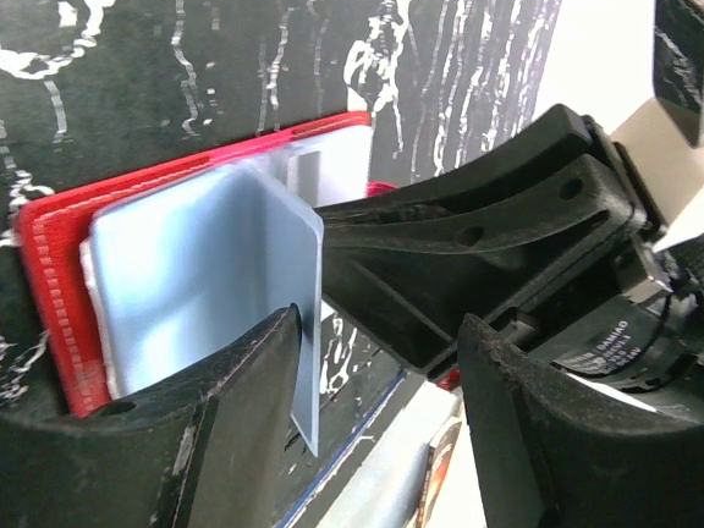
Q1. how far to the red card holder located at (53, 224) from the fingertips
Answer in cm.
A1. About 8.9 centimeters straight-line.

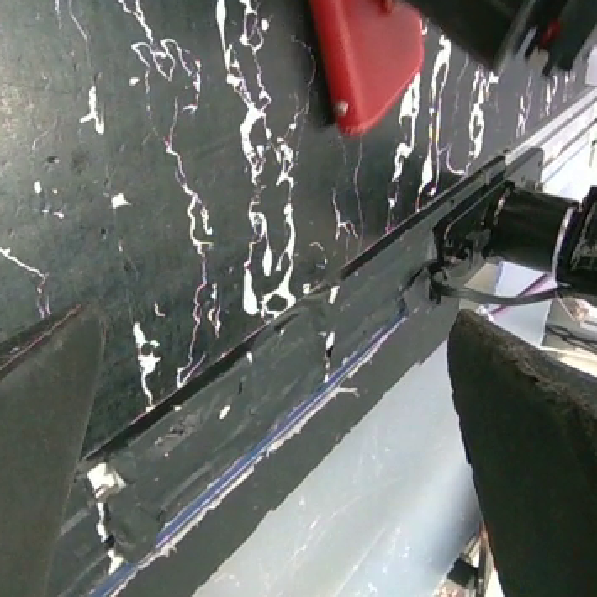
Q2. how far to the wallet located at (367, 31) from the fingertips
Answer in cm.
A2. About 19.5 centimeters straight-line.

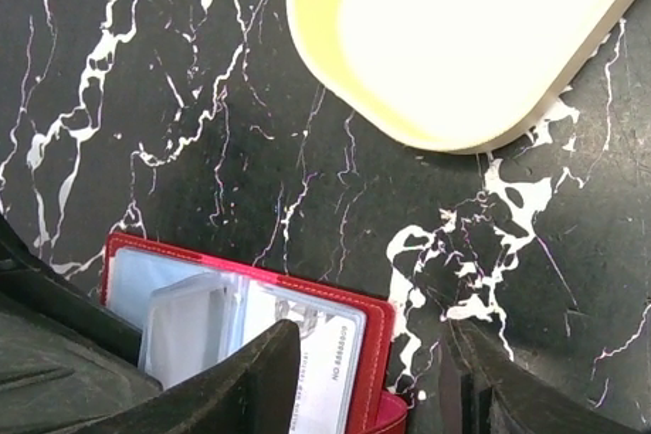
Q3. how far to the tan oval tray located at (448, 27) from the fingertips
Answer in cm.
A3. About 13.5 centimeters straight-line.

